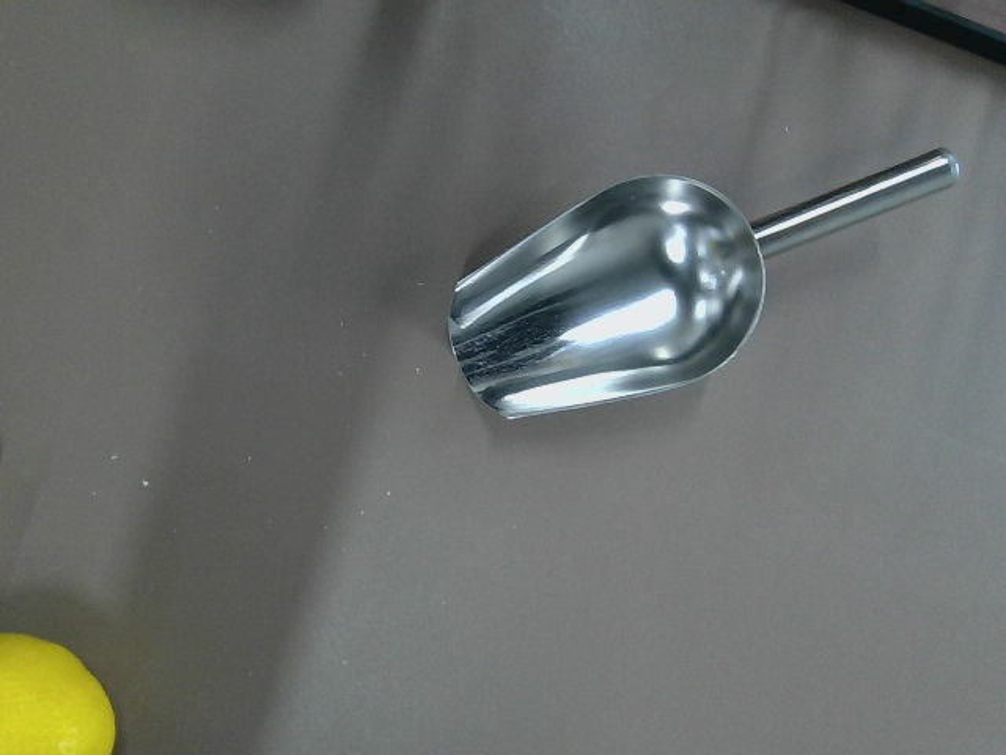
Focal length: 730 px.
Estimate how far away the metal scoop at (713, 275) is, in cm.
33.1
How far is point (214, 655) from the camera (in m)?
0.35
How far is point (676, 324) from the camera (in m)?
0.34
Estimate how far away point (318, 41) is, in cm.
35.7
